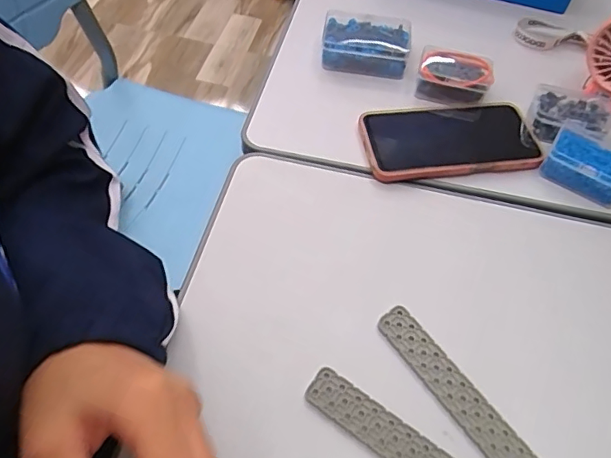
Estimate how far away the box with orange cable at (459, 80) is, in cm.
52.7
